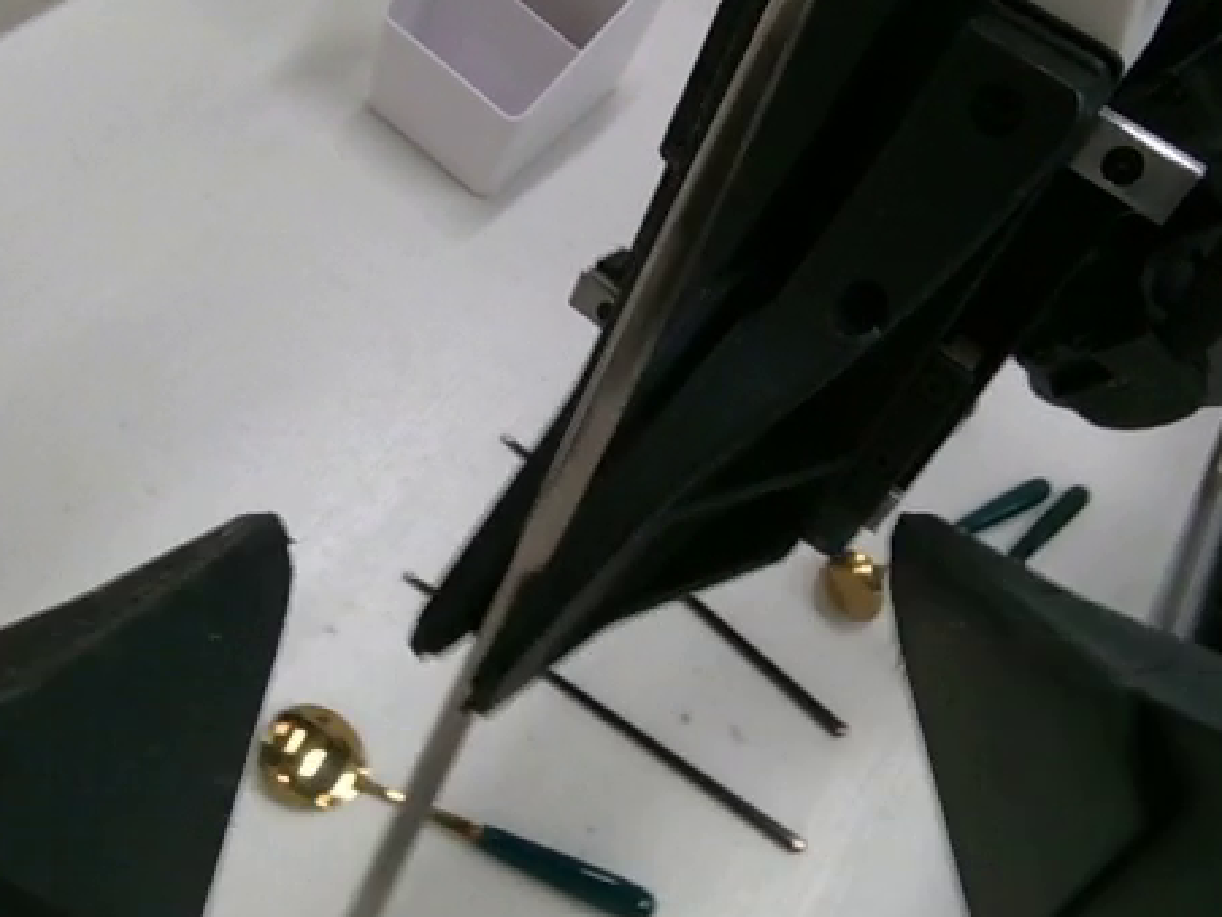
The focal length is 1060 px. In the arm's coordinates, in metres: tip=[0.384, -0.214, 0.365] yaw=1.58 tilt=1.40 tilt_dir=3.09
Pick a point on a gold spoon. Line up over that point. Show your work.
Gold spoon: pixel (309, 750)
Spot straight below the gripper: (572, 545)
Gap right in the image: about -0.021 m
Gap up in the image: about 0.034 m (as if seen from straight overhead; perspective puts the point's pixel below the landing spot)
Image right, in the arm's axes = (cos(yaw), sin(yaw)) = (cos(1.58), sin(1.58)) = (-0.009, 1.000)
Image up, in the arm's axes = (-sin(yaw), cos(yaw)) = (-1.000, -0.009)
Move = gap right * image right + gap up * image up = -0.021 * (-0.009, 1.000) + 0.034 * (-1.000, -0.009) = (-0.034, -0.021) m
Target = tip + move = (0.384, -0.214) + (-0.034, -0.021) = (0.350, -0.235) m
Length of the move = sqrt((-0.034)^2 + (-0.021)^2) = 0.040 m
Already lined up (within 0.02 m)? 0.040 >= 0.02, so no
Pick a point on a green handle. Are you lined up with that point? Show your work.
Green handle: pixel (593, 885)
Spot straight below the gripper: (572, 545)
Gap right in the image: about 0.106 m
Gap up in the image: about -0.015 m
Image right, in the arm's axes = (cos(yaw), sin(yaw)) = (cos(1.58), sin(1.58)) = (-0.009, 1.000)
Image up, in the arm's axes = (-sin(yaw), cos(yaw)) = (-1.000, -0.009)
Move = gap right * image right + gap up * image up = 0.106 * (-0.009, 1.000) + (-0.015) * (-1.000, -0.009) = (0.014, 0.106) m
Target = tip + move = (0.384, -0.214) + (0.014, 0.106) = (0.398, -0.108) m
Length of the move = sqrt(0.014^2 + 0.106^2) = 0.107 m
Lined up (within 0.02 m)? 0.107 >= 0.02, so no
